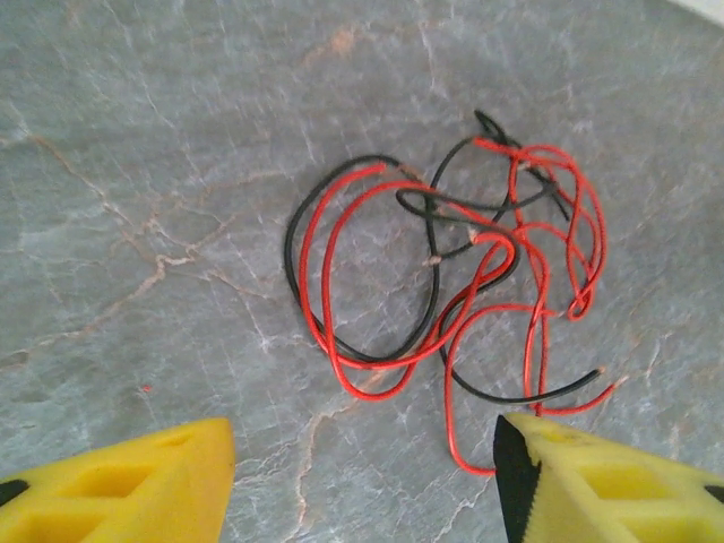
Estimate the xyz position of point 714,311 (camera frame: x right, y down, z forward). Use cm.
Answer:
(31.4, 3.4, 38.7)

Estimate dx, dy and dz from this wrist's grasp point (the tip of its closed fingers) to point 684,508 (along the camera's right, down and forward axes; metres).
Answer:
(0.042, -0.004, -0.036)

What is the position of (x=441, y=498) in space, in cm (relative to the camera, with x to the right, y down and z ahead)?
(4.3, 11.3, 22.1)

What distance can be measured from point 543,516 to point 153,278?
0.511ft

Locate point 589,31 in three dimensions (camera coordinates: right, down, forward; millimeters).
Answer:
(194, -201, 366)

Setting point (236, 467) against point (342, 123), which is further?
point (342, 123)

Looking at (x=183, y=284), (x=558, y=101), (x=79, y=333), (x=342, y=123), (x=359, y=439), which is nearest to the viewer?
(x=79, y=333)

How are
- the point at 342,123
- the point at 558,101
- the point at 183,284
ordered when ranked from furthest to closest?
the point at 558,101 > the point at 342,123 > the point at 183,284

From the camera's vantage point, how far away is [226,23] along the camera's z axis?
20.8 cm

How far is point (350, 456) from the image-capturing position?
0.20 meters

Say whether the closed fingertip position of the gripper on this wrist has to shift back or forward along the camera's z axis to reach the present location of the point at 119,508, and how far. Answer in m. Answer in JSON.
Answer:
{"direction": "back", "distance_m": 0.035}

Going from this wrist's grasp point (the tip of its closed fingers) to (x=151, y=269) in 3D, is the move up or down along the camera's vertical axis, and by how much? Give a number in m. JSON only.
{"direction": "up", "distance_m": 0.036}

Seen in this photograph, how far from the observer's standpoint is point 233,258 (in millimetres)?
191

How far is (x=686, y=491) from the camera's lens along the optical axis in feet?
0.20

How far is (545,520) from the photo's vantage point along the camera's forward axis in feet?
0.23

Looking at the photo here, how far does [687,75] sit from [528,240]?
0.33 m

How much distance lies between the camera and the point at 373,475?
0.21 metres

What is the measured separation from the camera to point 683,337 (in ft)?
1.17

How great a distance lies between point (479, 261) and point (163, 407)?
0.18 metres

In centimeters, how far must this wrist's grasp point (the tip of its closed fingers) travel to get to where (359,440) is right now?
11.9

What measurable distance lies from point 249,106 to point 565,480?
0.641 ft

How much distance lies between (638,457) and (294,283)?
152 mm

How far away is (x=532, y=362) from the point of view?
268 mm

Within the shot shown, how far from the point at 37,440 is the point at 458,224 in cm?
20.9

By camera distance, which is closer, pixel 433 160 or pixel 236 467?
pixel 236 467

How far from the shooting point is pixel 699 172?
0.42 metres

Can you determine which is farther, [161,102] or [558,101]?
[558,101]
